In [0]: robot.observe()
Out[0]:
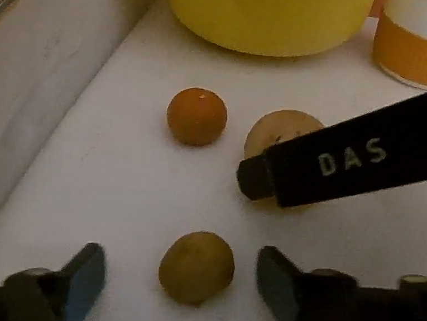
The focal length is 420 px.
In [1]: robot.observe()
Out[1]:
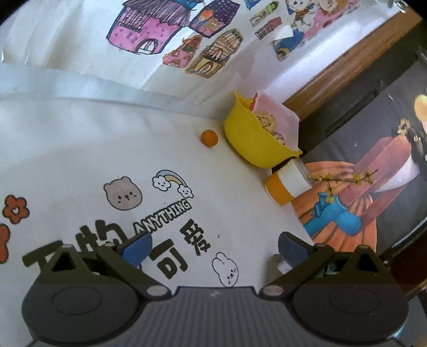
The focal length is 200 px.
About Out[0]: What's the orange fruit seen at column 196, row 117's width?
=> 3.3 cm
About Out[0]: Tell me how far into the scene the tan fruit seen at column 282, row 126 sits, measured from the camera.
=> 18.6 cm
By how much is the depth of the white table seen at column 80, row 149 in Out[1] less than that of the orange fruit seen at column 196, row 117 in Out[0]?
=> 6.8 cm
